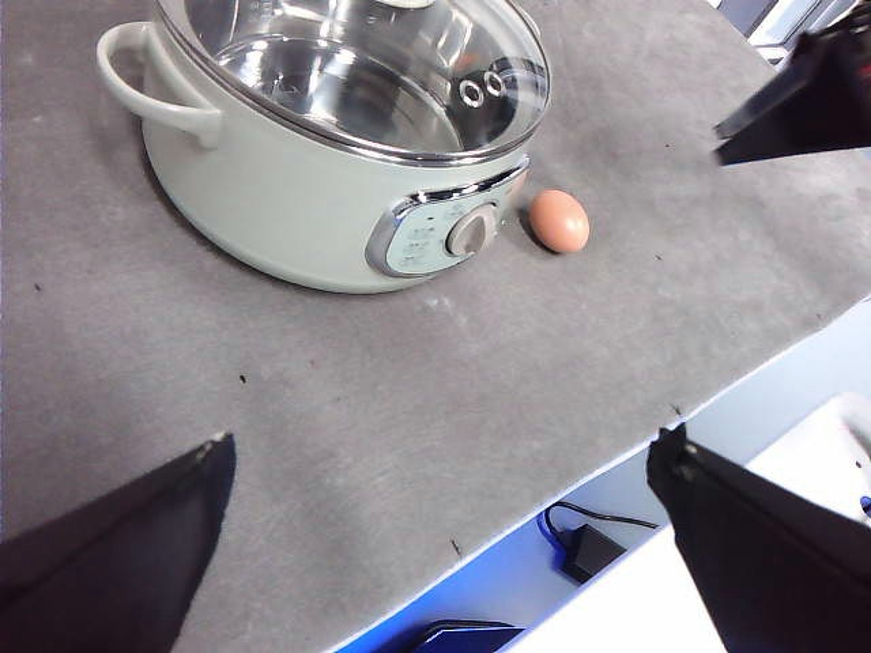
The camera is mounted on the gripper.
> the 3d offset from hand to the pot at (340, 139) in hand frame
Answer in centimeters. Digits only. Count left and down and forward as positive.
[+5.1, -5.2, +19.7]
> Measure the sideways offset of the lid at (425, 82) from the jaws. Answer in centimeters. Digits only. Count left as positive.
+1.5
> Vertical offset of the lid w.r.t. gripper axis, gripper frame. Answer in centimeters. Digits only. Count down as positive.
-8.1
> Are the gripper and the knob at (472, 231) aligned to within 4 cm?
yes
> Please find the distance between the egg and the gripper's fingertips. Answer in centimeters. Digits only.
40.9
